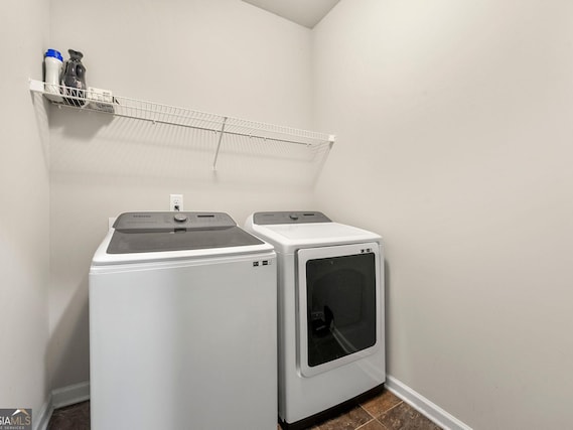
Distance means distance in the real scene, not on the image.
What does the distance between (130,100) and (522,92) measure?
1853 mm

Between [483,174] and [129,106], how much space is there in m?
1.91

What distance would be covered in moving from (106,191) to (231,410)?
134 cm

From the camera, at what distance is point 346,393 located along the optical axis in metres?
1.32

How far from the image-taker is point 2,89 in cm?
88

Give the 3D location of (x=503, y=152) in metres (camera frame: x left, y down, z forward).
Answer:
(-0.89, -0.26, 1.01)

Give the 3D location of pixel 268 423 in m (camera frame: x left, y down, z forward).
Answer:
(0.08, 0.94, 1.11)

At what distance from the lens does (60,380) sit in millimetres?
1400

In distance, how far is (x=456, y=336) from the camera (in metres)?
1.18

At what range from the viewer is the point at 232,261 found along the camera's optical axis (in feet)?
3.35

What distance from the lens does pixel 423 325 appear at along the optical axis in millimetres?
1324

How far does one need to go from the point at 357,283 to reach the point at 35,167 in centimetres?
168

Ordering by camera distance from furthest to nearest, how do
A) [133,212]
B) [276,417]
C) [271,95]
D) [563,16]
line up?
[271,95]
[133,212]
[276,417]
[563,16]

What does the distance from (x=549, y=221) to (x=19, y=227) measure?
6.62ft

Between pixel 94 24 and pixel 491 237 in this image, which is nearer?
pixel 491 237

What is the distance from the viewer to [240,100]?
1.86 metres

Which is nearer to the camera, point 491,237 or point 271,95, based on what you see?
point 491,237

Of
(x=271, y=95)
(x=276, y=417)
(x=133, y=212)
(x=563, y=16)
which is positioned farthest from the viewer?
(x=271, y=95)

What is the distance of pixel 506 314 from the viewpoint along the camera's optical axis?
1.02 m

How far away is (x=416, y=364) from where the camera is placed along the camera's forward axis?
136 centimetres

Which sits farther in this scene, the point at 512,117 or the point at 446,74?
the point at 446,74

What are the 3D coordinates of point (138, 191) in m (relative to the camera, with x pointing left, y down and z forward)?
(0.93, -0.15, 1.56)

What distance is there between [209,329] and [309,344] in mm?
508
